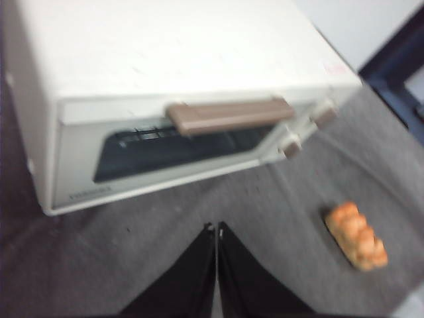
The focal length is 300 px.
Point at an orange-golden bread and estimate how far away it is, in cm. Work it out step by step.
Position in the image: (356, 235)
Opposite edges: (341, 249), (372, 227)
Span in pixels = √((372 − 341)² + (249 − 227)²) = 38 px
Physical span ≈ 5.7 cm
Distance = focal length × physical span ÷ span in pixels = 300 × 5.7 ÷ 38 = 45.0 cm
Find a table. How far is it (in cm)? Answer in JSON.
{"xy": [165, 219], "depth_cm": 38.7}
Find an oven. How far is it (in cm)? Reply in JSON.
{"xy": [165, 79], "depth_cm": 22.8}
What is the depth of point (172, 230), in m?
0.383
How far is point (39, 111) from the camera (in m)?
0.208
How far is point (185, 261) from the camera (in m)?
0.088
